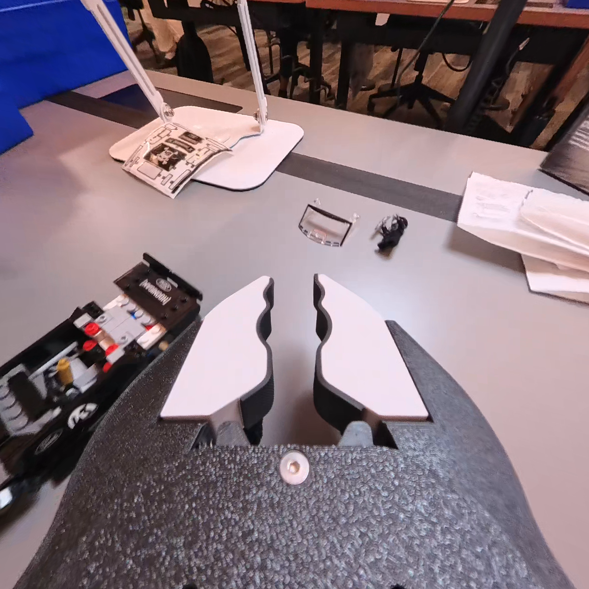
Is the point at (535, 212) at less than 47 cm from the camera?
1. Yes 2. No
1
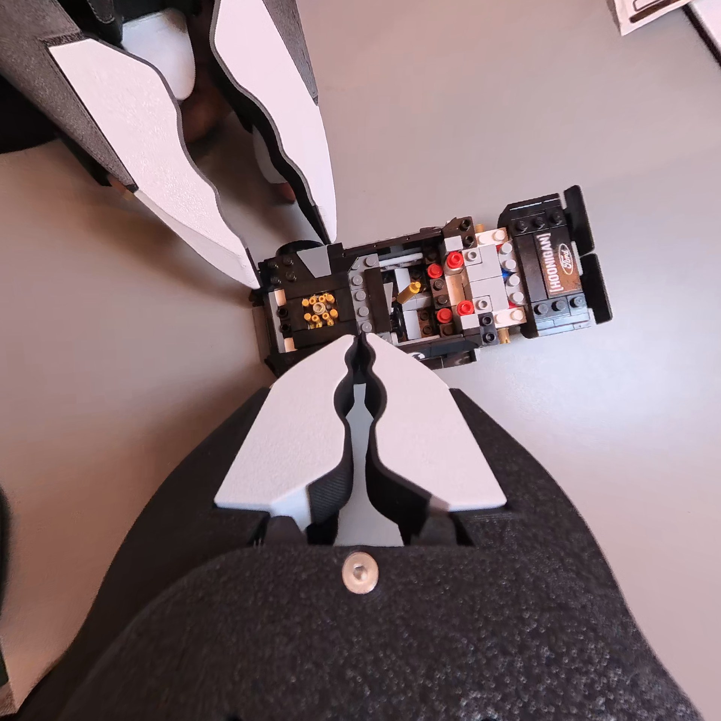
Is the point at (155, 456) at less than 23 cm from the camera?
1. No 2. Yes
2
